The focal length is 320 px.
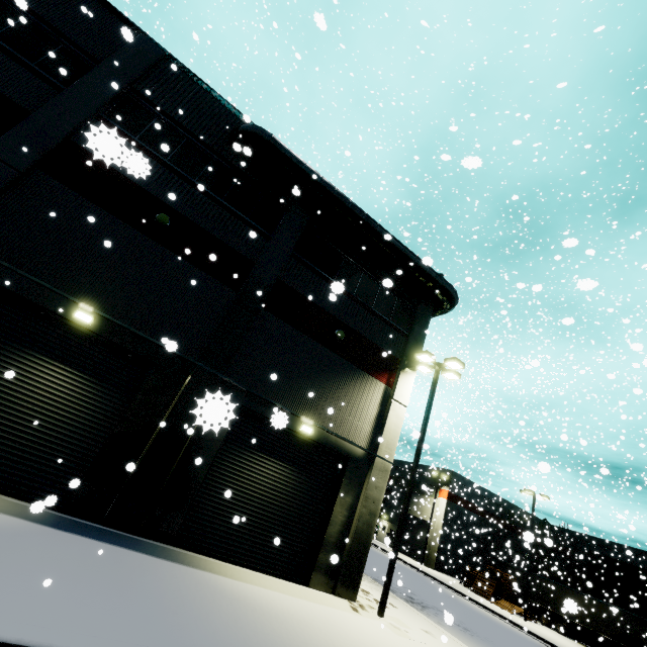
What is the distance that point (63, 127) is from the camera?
1024cm

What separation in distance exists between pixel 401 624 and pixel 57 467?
12300 millimetres

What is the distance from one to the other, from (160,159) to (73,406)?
883 cm

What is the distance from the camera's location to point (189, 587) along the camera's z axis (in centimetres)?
727

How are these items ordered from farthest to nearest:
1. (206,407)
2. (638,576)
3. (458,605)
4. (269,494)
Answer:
(638,576) > (458,605) > (269,494) > (206,407)

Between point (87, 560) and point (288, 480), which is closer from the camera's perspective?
point (87, 560)

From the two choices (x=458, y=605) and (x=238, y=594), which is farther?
(x=458, y=605)

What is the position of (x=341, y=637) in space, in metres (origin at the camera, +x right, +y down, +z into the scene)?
(0.44, 7.88, 8.12)

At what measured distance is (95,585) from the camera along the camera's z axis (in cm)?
581

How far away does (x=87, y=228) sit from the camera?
10148 mm

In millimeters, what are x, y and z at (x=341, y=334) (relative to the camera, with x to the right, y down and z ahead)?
(758, 455, 13859)

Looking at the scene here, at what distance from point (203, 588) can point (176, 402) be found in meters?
4.87

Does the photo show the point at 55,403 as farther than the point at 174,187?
No

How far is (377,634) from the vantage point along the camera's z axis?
940cm

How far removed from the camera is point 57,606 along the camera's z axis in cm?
487

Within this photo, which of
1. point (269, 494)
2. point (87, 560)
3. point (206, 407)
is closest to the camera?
point (206, 407)

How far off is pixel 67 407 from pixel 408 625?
534 inches

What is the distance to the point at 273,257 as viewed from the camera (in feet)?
42.7

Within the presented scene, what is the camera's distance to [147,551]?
823 centimetres

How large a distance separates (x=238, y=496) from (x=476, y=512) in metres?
42.4

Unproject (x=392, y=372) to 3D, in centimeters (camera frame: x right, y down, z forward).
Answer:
(322, 228, 1505)

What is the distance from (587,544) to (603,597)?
44.4 feet

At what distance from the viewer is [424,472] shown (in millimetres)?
44281
